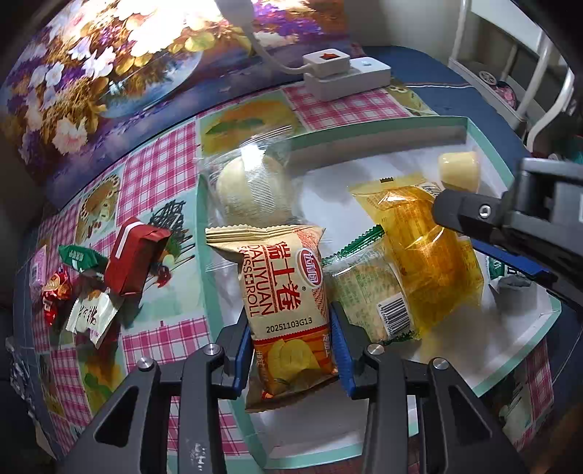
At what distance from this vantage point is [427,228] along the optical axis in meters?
0.112

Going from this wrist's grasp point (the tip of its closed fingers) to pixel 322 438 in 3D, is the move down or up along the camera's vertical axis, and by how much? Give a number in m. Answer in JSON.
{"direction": "down", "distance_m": 0.101}

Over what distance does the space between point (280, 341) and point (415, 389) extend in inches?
2.43

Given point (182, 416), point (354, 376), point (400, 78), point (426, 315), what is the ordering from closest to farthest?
point (182, 416) < point (354, 376) < point (426, 315) < point (400, 78)

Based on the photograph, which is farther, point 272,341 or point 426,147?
point 426,147

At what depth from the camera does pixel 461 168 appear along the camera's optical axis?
0.133 meters

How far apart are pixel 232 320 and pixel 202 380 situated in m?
0.095

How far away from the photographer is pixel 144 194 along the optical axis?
214mm

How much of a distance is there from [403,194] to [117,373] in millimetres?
299

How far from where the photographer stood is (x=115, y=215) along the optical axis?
21.5 centimetres

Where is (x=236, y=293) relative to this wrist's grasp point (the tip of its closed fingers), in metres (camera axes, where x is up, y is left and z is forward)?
(0.002, 0.041, 0.032)

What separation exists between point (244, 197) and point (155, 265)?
0.121 meters

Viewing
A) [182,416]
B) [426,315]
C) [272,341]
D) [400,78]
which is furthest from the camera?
[400,78]

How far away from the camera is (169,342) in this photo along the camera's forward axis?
0.159 metres

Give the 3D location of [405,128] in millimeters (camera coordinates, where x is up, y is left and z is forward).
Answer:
(118, -112, 173)

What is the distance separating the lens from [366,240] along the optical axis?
0.436ft

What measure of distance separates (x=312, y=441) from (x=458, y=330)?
13.8cm

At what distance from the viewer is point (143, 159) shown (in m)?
0.240

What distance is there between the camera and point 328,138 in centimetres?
17.3

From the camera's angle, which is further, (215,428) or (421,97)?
(421,97)

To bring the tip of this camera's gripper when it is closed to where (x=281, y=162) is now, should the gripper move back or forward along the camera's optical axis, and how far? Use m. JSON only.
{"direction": "forward", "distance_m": 0.030}

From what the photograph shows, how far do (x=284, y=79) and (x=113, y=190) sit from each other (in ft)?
0.927

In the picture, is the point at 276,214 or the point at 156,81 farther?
the point at 156,81

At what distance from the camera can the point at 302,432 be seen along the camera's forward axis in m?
0.122

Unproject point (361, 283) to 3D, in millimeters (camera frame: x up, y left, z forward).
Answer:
(-19, -42, 127)

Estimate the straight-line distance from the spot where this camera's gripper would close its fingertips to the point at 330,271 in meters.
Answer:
0.033

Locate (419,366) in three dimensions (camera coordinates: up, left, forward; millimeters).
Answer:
(-46, -51, 69)
